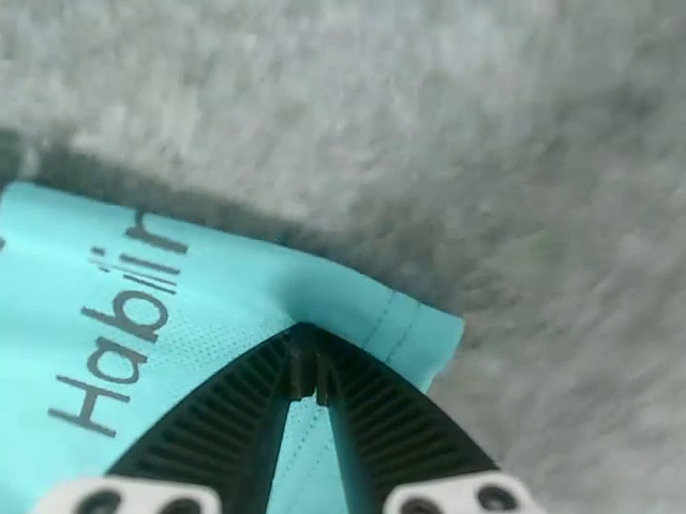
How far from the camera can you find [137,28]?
3.40 inches

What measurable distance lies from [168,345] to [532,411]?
3.65 inches

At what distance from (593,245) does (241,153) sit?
75 mm

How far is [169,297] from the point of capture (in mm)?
112

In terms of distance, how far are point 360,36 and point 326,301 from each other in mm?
54

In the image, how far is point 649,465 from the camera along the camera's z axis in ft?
0.43

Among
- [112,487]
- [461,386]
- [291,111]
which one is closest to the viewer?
[112,487]

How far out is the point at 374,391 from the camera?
102 millimetres

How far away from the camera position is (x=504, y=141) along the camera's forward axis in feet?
0.30

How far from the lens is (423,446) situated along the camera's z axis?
8.8 cm

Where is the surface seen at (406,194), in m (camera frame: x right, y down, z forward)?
(0.011, -0.013, 0.099)

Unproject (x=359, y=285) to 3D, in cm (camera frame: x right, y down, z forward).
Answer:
(0.1, 0.6, 10.7)

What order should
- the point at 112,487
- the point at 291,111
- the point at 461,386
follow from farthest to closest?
1. the point at 461,386
2. the point at 291,111
3. the point at 112,487

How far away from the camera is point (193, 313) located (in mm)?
114

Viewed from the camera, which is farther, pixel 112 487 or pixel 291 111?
pixel 291 111

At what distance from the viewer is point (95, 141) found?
0.10 metres

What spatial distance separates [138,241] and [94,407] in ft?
0.17

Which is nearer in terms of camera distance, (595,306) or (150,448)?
(150,448)

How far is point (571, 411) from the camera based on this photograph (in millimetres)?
124

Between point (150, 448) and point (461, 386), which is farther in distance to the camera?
point (461, 386)

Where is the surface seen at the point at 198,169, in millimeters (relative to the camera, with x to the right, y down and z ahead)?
(-32, -18, 98)

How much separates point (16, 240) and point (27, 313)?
0.02m

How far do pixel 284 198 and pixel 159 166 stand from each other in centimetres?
2.6
